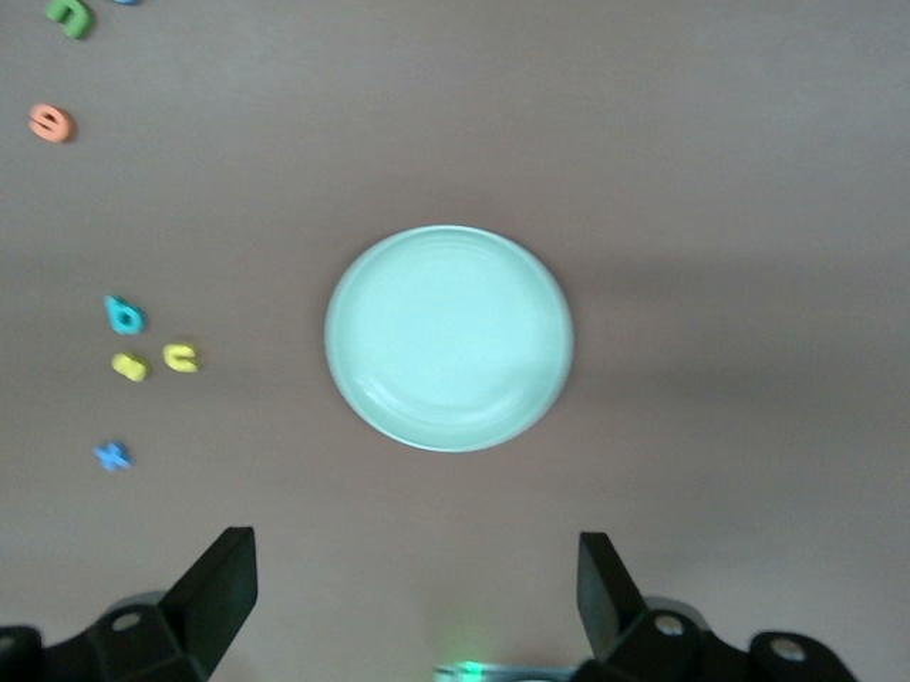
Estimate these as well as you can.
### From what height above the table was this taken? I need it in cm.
Approx. 45.2 cm.

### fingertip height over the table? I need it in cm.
Approx. 31.9 cm.

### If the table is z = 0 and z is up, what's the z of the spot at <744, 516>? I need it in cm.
Approx. 0.0 cm.

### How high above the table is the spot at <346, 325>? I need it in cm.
Approx. 1.6 cm.

